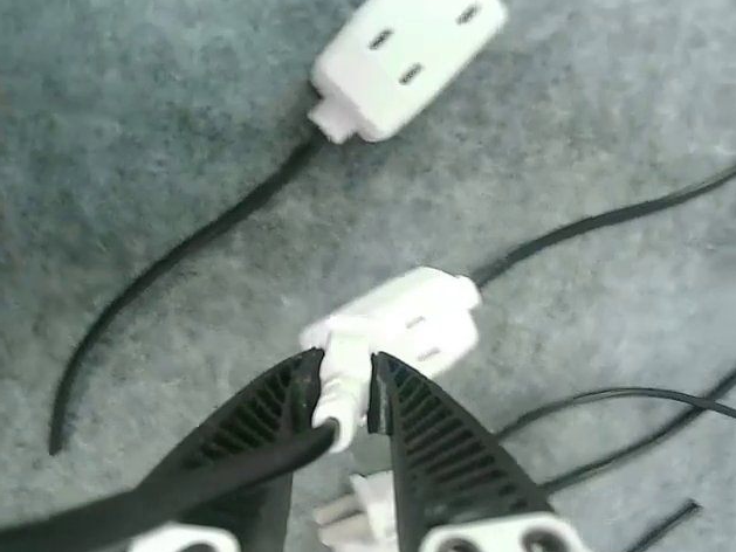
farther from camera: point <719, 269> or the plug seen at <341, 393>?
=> Point <719, 269> is the farther one.
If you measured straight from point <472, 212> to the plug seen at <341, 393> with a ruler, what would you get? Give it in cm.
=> Close to 8.7 centimetres.
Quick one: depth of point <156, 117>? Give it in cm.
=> Maybe 15.0 centimetres.
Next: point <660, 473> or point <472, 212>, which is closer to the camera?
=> Point <472, 212> is closer to the camera.
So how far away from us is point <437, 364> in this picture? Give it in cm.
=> That's 16.7 centimetres.
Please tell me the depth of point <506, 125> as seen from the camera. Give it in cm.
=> Estimated at 17.0 centimetres.
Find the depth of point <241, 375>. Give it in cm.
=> Estimated at 17.1 centimetres.
